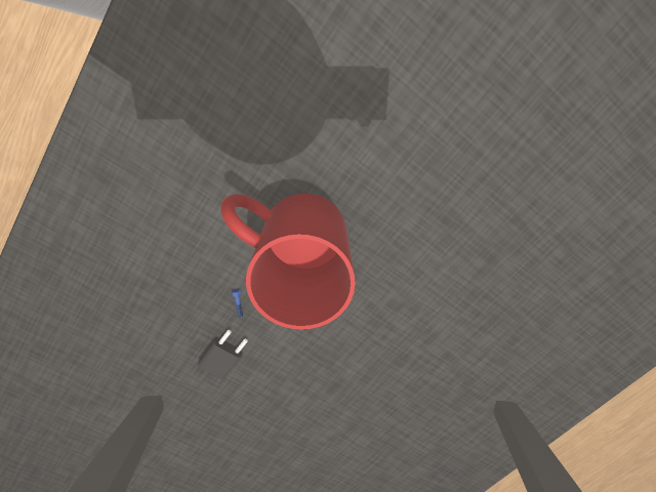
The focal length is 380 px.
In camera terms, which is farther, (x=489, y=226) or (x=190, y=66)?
(x=489, y=226)

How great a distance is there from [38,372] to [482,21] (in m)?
0.529

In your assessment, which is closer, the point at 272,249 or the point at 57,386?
the point at 272,249

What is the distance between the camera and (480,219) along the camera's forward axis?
0.340 metres

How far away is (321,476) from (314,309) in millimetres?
307

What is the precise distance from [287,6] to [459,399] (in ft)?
1.373

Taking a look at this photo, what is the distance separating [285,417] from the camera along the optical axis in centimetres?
43.5

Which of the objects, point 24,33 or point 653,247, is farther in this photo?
point 24,33

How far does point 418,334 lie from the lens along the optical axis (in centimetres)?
39.0

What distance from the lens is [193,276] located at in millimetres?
357

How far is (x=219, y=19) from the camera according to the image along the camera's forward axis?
27.3 centimetres

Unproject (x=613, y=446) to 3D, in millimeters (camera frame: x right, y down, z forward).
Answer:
(1123, 788, 1489)

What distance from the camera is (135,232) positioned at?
338mm

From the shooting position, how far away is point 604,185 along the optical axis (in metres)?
0.329

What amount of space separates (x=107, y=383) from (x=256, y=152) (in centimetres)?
30.5

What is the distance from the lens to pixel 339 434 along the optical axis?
447mm

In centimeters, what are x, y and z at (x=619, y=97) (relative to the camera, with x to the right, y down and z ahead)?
(23.1, -11.7, 30.0)
